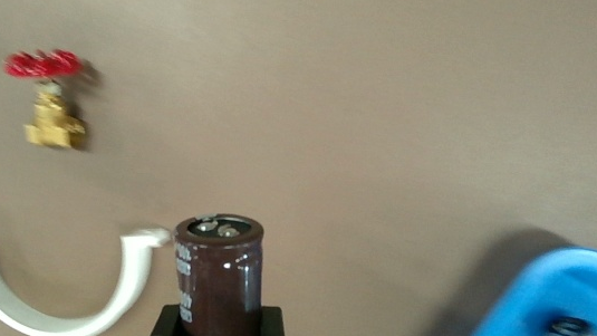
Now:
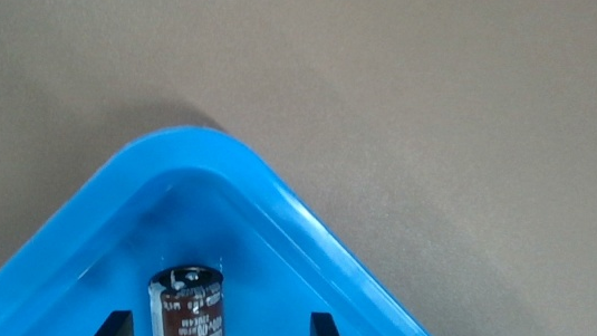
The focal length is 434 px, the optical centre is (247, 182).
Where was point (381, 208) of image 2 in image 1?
out of view
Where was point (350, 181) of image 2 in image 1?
out of view
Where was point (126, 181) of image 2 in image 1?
[535, 282]
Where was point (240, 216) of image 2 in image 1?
[584, 282]
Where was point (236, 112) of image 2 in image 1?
[566, 224]
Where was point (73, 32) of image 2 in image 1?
[463, 206]
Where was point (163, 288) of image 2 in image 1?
[560, 334]
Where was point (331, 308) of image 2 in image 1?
out of view
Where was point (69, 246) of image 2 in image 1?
[508, 321]
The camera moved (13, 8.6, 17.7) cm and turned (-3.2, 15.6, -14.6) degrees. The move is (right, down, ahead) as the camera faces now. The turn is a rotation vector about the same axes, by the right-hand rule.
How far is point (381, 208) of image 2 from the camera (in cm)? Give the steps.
Same point in image 1: out of view, so can't triangulate
Depth ≈ 19.1 cm
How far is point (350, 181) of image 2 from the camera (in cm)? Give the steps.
Same point in image 1: out of view, so can't triangulate
Depth ≈ 18.8 cm
